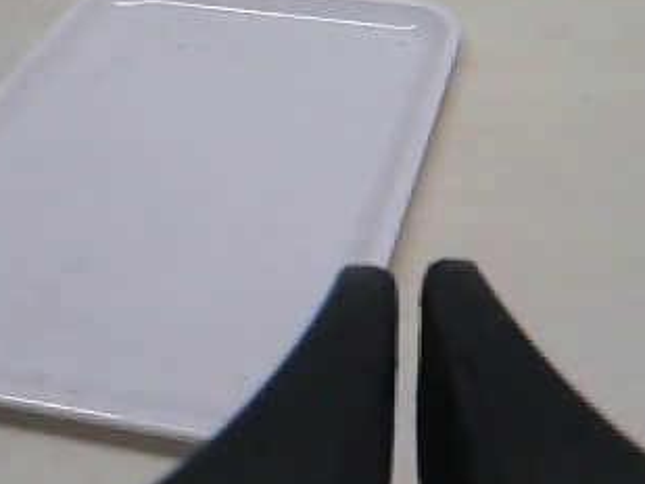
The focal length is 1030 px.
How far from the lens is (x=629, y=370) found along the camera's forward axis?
1.113 feet

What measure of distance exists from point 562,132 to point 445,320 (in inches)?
13.67

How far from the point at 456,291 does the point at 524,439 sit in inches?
1.15

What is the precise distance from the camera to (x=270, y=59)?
483 millimetres

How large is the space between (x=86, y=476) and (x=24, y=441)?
0.026 metres

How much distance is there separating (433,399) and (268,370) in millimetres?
251

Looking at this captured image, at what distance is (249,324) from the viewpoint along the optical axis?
0.364 metres

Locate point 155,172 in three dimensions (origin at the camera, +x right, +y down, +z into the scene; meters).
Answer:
(-0.069, -0.029, 0.428)

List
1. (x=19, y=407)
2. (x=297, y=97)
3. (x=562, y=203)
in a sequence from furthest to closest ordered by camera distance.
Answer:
(x=297, y=97) > (x=562, y=203) > (x=19, y=407)

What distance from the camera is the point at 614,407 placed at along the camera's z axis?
0.330 m

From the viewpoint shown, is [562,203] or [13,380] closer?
[13,380]

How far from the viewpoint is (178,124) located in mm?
450

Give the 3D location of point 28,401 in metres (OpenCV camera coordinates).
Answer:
(-0.092, 0.049, 0.339)

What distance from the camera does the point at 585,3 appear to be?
509 millimetres

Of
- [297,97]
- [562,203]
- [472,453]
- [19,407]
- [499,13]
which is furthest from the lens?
[499,13]

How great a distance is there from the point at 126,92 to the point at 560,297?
0.220m

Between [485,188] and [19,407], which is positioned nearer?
[19,407]

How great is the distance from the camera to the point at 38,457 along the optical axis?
332 mm

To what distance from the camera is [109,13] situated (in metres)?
0.522

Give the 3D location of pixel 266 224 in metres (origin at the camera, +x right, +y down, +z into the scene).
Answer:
(-0.022, -0.007, 0.401)

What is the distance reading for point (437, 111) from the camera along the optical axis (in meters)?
0.440

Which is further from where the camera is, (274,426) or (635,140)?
(635,140)

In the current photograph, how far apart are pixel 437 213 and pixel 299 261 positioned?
0.190 feet
